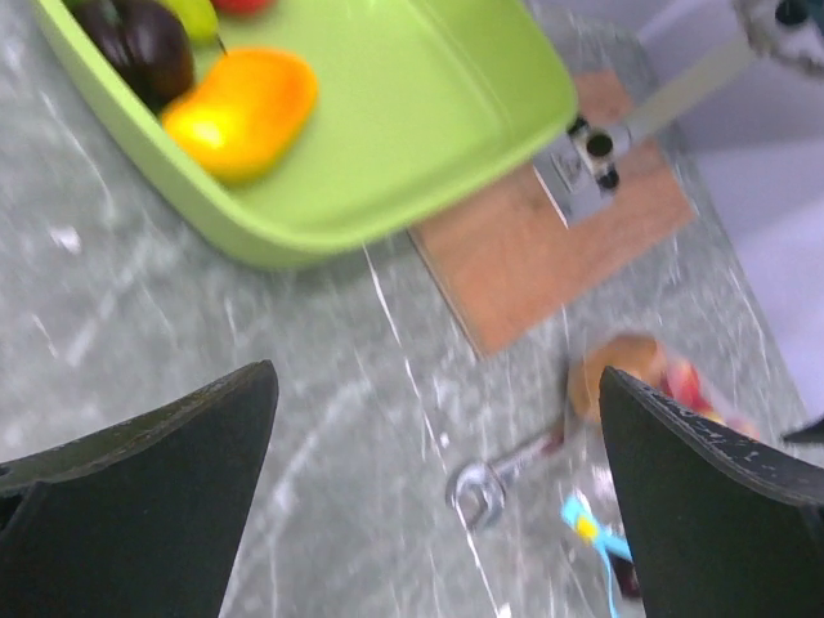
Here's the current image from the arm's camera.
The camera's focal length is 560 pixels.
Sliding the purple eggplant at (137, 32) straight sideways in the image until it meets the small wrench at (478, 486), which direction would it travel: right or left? Right.
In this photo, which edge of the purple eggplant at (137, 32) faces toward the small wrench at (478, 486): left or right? Right.
